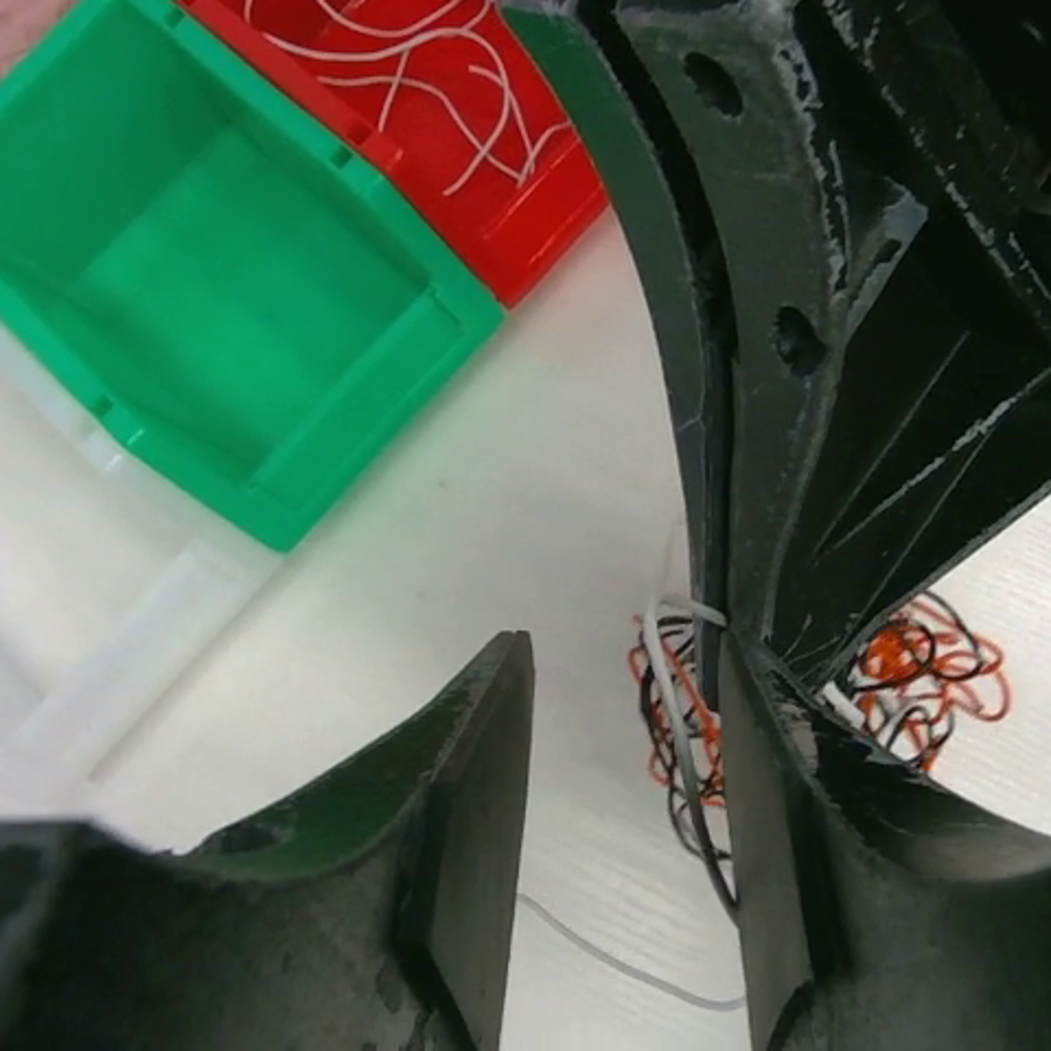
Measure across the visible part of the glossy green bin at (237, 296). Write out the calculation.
Physical span: about 18.6 cm
Edges: (13, 71), (385, 443)
Span in the image = sqrt((385 - 13)^2 + (443 - 71)^2) = 526 px
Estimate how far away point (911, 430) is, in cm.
14.3
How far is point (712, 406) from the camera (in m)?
0.136
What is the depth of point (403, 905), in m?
0.070
